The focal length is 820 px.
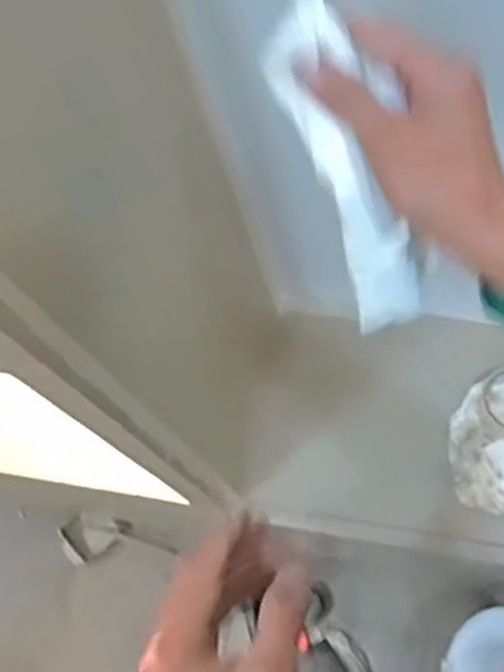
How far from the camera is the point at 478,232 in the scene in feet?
1.251

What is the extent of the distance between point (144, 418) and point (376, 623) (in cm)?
90.7

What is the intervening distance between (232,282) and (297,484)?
25.4 cm

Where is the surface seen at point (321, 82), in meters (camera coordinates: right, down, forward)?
(0.033, -0.120, 0.376)

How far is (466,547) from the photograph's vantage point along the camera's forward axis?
0.987 m

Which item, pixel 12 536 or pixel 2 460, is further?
pixel 12 536

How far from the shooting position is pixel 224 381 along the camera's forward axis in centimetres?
97.5

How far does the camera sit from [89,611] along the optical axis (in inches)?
60.65

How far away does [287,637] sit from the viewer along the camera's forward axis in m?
0.423

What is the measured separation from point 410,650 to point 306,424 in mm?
624

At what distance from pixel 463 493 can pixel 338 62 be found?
0.730m

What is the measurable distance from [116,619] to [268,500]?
0.672 m

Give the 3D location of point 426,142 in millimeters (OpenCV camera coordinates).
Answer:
(83, -92, 375)

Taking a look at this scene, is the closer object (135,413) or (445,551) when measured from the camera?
(135,413)

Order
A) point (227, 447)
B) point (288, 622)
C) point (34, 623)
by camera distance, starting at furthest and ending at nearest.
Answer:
point (34, 623), point (227, 447), point (288, 622)

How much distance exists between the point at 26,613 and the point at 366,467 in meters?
0.785

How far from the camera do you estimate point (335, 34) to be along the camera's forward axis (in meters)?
0.374

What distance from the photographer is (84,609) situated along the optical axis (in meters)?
1.538

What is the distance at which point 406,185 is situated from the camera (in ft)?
1.253

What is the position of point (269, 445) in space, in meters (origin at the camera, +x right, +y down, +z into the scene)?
(0.026, 0.128, 1.015)

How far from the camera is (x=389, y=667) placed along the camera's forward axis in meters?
1.430

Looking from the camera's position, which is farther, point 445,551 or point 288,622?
point 445,551

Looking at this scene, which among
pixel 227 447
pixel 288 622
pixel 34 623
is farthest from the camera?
pixel 34 623
